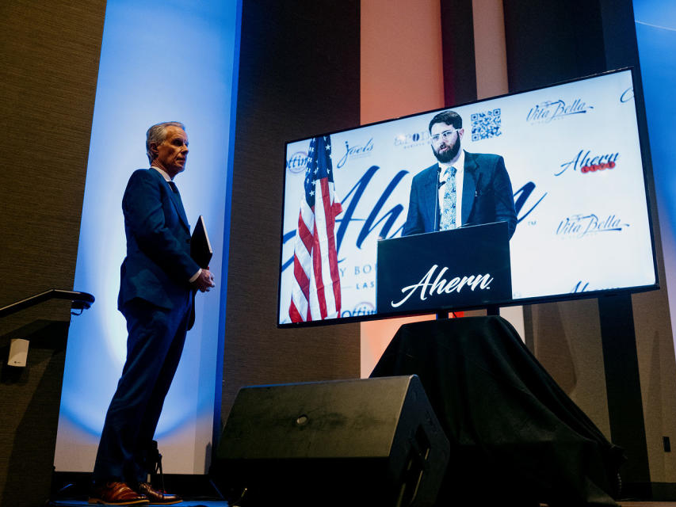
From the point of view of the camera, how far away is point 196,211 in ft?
11.6

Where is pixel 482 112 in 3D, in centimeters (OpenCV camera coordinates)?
(65, -64, 298)

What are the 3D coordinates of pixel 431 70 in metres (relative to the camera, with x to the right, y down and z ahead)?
(0.66, -1.29, 4.63)

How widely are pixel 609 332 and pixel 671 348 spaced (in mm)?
298

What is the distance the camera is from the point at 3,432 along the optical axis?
2.22m

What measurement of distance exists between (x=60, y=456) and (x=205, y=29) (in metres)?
2.39

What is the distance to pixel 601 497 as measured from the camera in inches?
72.4

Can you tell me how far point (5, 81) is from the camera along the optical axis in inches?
98.6

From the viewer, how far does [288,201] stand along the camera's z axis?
332 centimetres

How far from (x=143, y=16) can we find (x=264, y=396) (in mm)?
2547

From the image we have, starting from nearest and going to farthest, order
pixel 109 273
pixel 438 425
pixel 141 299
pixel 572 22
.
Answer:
pixel 438 425, pixel 141 299, pixel 109 273, pixel 572 22

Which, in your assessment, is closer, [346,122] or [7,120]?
[7,120]

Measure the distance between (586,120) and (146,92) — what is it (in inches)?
87.4

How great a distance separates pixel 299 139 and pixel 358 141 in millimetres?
317

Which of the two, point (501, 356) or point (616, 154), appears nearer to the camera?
point (501, 356)

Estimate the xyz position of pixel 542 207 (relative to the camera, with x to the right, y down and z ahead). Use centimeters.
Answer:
(88, -20, 282)

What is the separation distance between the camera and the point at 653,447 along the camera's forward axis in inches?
123

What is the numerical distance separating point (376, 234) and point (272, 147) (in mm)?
1040

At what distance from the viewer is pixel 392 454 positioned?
5.16 feet

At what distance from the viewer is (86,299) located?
94.9 inches

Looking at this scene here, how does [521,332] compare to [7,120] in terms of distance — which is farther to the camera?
[521,332]

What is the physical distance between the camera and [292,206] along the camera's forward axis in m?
3.31

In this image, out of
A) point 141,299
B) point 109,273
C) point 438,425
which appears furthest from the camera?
point 109,273
